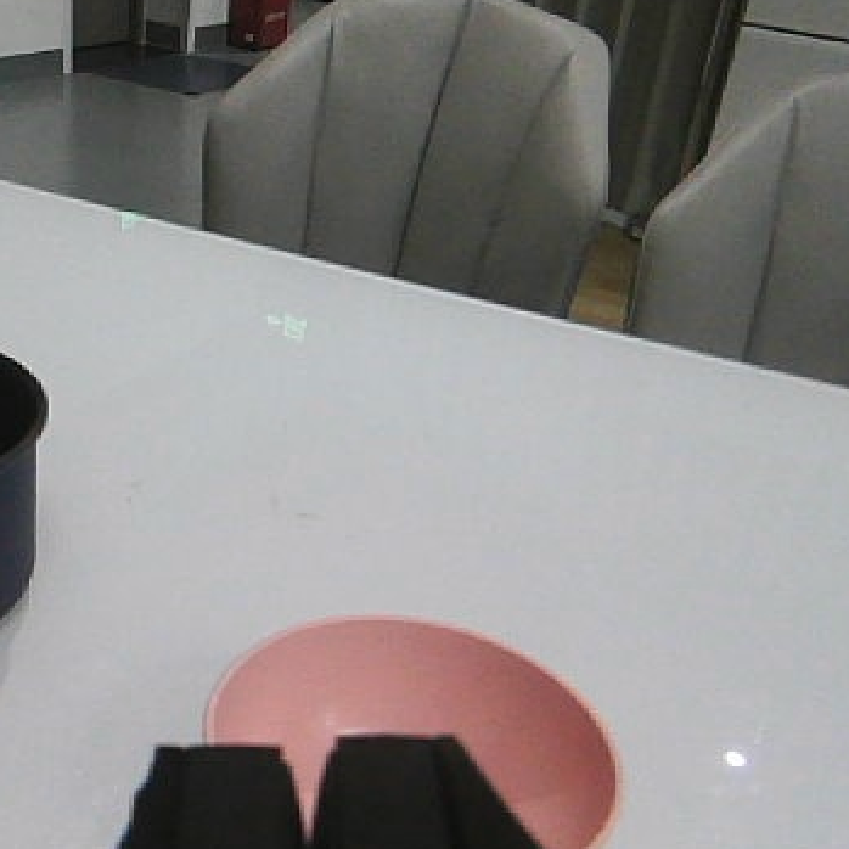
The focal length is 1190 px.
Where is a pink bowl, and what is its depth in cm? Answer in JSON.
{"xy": [339, 677], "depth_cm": 44.3}
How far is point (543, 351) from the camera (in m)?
0.865
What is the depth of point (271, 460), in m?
0.675
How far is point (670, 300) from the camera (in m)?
1.220
